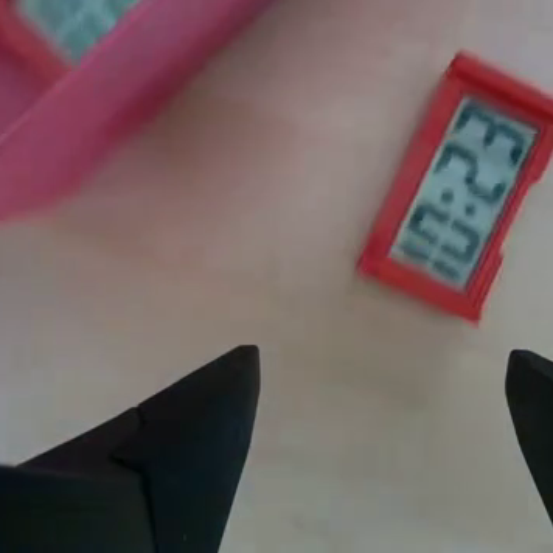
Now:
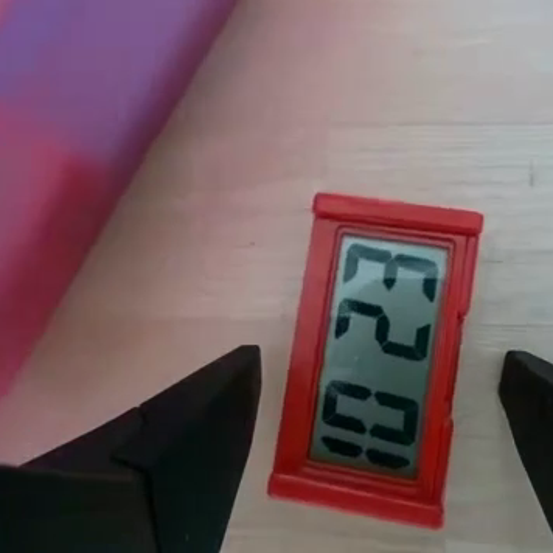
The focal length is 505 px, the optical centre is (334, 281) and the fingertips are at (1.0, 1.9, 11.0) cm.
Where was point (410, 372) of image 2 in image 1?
[482, 213]
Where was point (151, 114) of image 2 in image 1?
out of view
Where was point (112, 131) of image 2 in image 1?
out of view
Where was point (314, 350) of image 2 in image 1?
[418, 170]
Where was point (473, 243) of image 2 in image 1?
out of view
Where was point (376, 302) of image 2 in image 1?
[473, 153]
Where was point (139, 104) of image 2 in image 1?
out of view
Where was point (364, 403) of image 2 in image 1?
[441, 225]
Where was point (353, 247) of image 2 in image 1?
[469, 105]
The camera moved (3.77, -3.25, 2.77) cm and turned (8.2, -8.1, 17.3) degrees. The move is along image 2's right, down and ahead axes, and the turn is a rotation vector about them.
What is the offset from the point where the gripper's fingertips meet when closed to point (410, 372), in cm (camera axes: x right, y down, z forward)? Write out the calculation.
In image 1: (482, 213)
Lens distortion: small
Without the rotation = (482, 213) rotated by (-8.2, 8.1, -17.3) degrees = (542, 230)
Parallax in y = 230 - 372 = -142 px
Pixels from centre = 230 - 281 = -51 px
Depth = (focal length · move down - pixels from centre · move ahead) / parallax = (505 · (-3.25) - (-51) · 2.77) / (-142) = (-1641.25 - (-141.27)) / (-142) = -1499.98 / (-142) = 10.6 cm
Right of the camera = (x - centre x) · depth / focal length = (410 - 334) · 10.6 / 505 = 1.6 cm
Down from the camera = (y - centre y) · depth / focal length = (372 - 281) · 10.6 / 505 = 1.9 cm
From the fingertips = (right, down, depth) - fingertips = (1.6, 1.9, 10.6) - (1.0, 1.9, 11.0) = (0.6, 0.0, -0.4) cm
Between the fingers? yes
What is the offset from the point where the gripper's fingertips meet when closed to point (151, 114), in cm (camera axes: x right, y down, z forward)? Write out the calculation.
In image 1: out of view, so can't triangulate
Estimated depth ≈ 11.8 cm
Right of the camera = (x - centre x) · depth / focal length = (151 - 334) · 11.8 / 505 = -4.3 cm
Down from the camera = (y - centre y) · depth / focal length = (114 - 281) · 11.8 / 505 = -3.9 cm
From the fingertips = (right, down, depth) - fingertips = (-4.3, -3.9, 11.8) - (1.0, 1.9, 11.0) = (-5.3, -5.8, 0.8) cm
Between the fingers? no
